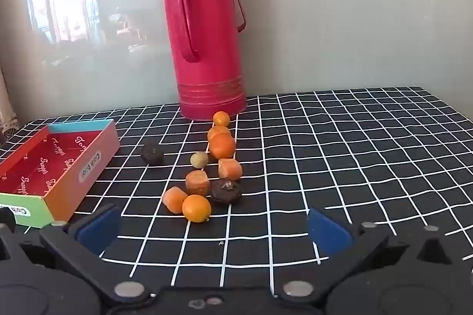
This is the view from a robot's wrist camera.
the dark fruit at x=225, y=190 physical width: 0.037 m
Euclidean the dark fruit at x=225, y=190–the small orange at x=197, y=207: 0.044 m
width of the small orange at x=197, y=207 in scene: 0.033 m
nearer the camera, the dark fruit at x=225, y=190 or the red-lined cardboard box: the dark fruit
